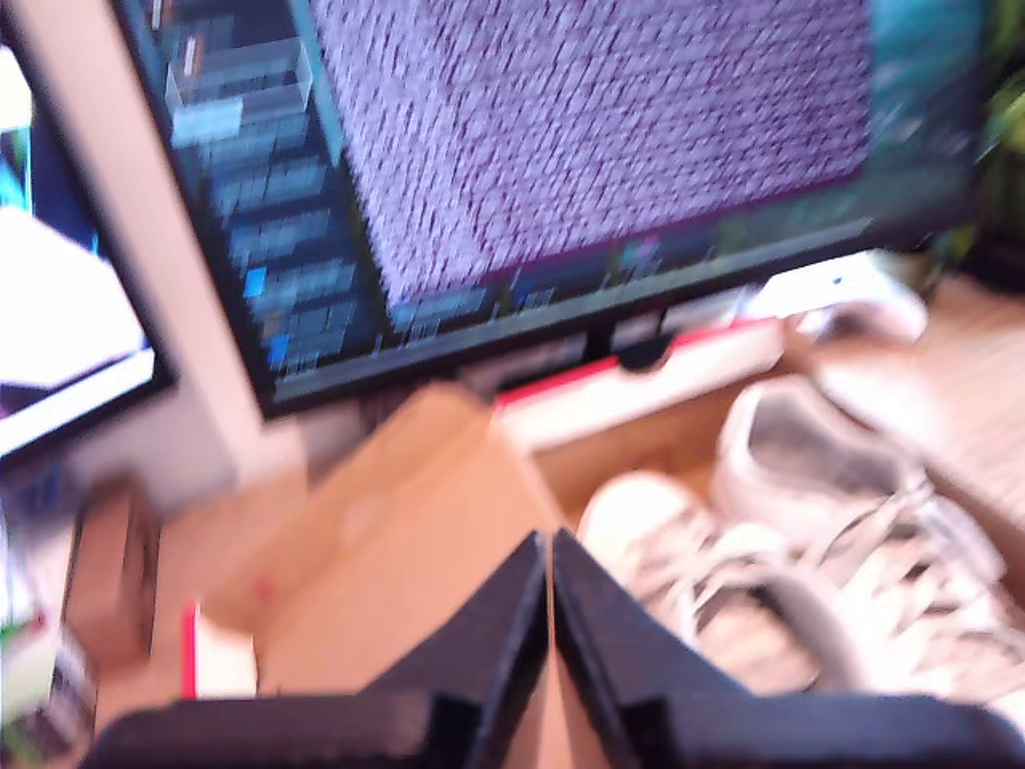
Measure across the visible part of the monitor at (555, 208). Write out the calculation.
Actual size: about 55.3 cm
Opposite edges: (189, 208), (974, 208)
Size in pixels = 974 - 189 = 785 px
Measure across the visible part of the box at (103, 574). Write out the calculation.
Actual size: about 5.7 cm
Opposite edges: (72, 571), (155, 580)
Size in pixels = sqrt((155 - 72)^2 + (580 - 571)^2) = 83 px
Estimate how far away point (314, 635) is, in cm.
42.6
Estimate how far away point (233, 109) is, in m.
0.39
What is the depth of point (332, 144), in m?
0.41
